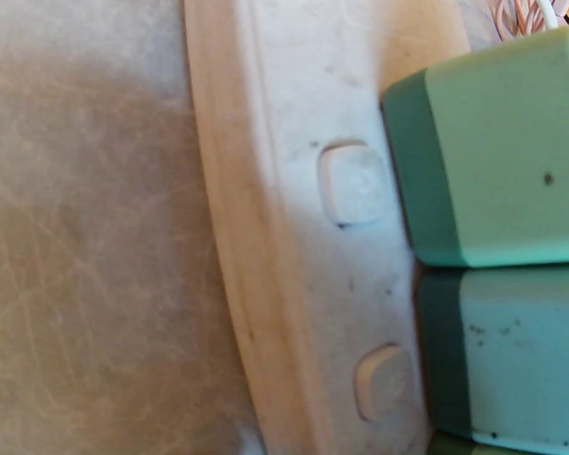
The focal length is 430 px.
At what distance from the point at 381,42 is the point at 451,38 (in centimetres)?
3.1

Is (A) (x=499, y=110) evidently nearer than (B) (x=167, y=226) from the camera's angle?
Yes

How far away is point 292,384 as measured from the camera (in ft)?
0.247

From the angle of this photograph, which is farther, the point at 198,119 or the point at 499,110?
the point at 198,119

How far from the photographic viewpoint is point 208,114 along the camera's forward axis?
0.086 metres

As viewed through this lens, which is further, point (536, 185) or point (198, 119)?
point (198, 119)

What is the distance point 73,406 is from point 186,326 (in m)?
0.033

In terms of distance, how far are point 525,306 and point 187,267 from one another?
7.1cm

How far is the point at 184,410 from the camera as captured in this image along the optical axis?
9.0 centimetres

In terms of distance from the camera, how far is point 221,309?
3.82 inches

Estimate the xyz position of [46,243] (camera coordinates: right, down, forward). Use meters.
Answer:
(-0.049, 0.002, 0.076)

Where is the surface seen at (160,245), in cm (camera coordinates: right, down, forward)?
(-2.7, 0.4, 9.0)

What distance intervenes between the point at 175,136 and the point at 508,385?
3.49 inches

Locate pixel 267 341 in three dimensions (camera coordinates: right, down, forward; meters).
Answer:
(-0.003, 0.022, 0.081)

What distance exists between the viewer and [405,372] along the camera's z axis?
82 millimetres

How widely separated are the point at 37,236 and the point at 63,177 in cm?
1.3

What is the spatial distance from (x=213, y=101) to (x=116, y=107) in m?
0.023

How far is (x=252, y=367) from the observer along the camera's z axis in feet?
0.290

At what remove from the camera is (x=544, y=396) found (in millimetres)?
63

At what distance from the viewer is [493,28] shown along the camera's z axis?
7.33 inches

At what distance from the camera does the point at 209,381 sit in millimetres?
94
